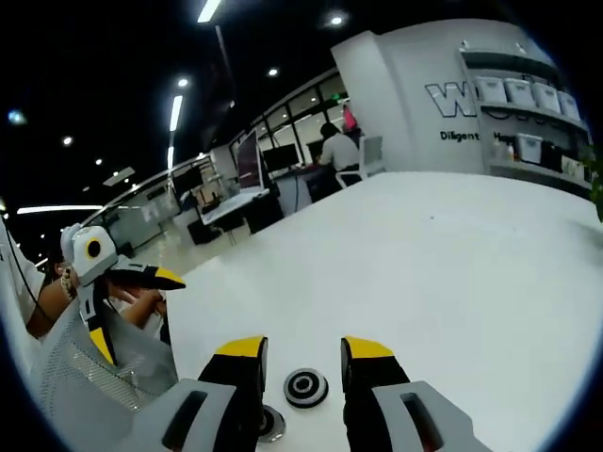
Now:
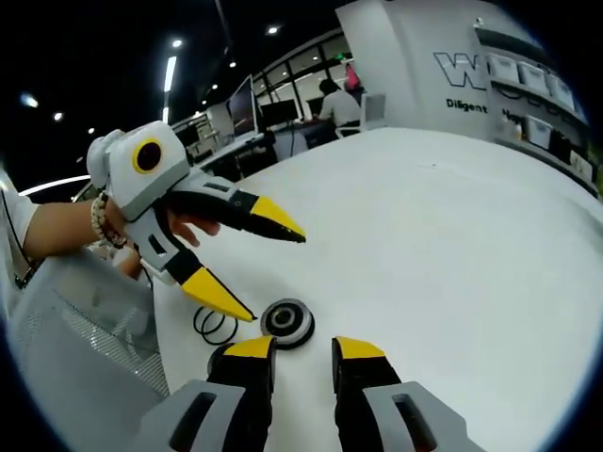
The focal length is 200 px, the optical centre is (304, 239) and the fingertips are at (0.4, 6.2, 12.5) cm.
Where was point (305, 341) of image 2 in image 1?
[321, 400]
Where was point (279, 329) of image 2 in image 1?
[299, 393]
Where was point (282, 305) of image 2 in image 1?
[301, 374]
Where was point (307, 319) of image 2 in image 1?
[322, 385]
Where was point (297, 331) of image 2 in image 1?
[314, 395]
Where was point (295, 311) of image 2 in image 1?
[312, 378]
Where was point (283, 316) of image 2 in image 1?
[302, 383]
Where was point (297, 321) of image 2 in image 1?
[314, 387]
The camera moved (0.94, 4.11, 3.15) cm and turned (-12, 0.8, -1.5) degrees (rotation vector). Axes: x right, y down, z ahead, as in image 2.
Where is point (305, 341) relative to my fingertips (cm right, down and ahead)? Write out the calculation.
Same point in image 1: (321, 400)
Lens distortion: too large to triangulate
Depth by eye ≈ 14.0 cm
Right of the camera ≈ 0.1 cm
Down from the camera ≈ 7.8 cm
Offset = (right, down, depth) - fingertips = (0.1, 7.8, 14.0) - (0.4, 6.2, 12.5) = (-0.3, 1.6, 1.5) cm
Between the fingers? maybe
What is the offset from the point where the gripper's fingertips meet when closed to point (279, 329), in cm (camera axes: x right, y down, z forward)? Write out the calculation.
Same point in image 1: (299, 393)
Lens distortion: noticeable, but triangulation still works here
With the camera's turn undone = (299, 393) rotated by (12, -0.8, 1.5) degrees = (294, 335)
Disparity in x = 294 - 279 = 15 px
Pixels from centre = 294 - 304 = -10 px
Depth = (focal length · move right - pixels from centre · move ahead) / disparity = (200 · 0.94 - (-10) · 3.15) / 15 = (188 - (-31.5)) / 15 = 219.5 / 15 = 14.6 cm
Right of the camera ≈ -2.0 cm
Down from the camera ≈ 7.1 cm
Offset = (right, down, depth) - fingertips = (-2.0, 7.1, 14.6) - (0.4, 6.2, 12.5) = (-2.4, 0.9, 2.1) cm
Between the fingers? no
